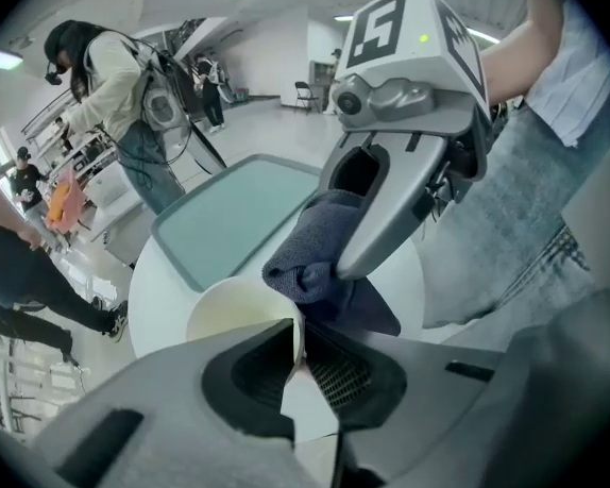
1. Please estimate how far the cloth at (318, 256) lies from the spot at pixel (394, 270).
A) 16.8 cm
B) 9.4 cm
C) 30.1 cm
A
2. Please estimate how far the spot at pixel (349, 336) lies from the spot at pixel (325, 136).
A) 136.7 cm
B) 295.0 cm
B
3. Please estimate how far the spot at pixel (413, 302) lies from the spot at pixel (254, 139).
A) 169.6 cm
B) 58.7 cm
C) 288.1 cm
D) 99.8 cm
C
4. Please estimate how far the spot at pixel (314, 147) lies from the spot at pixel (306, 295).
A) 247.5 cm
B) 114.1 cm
A
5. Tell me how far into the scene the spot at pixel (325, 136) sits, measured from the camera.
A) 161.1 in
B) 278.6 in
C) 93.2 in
C
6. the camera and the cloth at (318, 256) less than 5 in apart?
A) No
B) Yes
B
